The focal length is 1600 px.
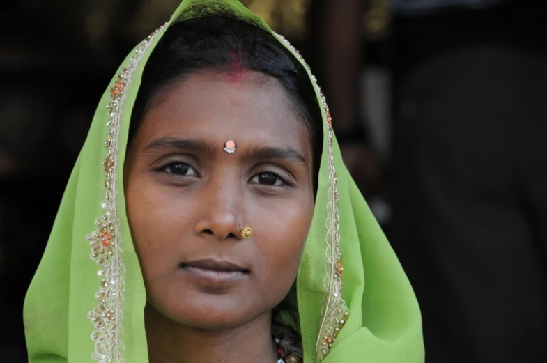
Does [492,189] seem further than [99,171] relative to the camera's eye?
Yes

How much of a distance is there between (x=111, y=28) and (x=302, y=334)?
403 cm

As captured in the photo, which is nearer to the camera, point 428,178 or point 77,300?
point 77,300

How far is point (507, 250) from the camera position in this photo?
5.48m

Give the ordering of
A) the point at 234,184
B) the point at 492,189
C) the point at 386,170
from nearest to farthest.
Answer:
the point at 234,184 → the point at 492,189 → the point at 386,170

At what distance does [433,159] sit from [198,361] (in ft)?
6.70

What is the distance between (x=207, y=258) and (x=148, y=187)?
0.26 meters

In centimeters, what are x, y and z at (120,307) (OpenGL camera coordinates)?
(-34, -28, -354)

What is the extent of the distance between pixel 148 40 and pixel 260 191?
1.58ft

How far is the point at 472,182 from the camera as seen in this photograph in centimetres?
550

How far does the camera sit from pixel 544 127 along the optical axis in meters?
5.43

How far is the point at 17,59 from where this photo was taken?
7569 millimetres

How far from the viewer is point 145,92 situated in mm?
3756

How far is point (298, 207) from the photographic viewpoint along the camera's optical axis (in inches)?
147

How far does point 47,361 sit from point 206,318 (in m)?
0.56

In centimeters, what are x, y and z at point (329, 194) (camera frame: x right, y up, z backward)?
(14, -3, -386)

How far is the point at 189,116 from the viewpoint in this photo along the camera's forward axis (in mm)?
3591

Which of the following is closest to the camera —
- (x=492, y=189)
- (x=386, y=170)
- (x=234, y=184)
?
(x=234, y=184)

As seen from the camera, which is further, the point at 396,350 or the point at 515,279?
the point at 515,279

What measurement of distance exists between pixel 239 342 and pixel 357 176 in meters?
2.24

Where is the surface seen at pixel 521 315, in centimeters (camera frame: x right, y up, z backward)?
(85, -46, -553)

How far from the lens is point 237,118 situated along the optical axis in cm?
359

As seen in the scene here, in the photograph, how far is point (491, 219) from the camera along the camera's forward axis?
5.50 metres
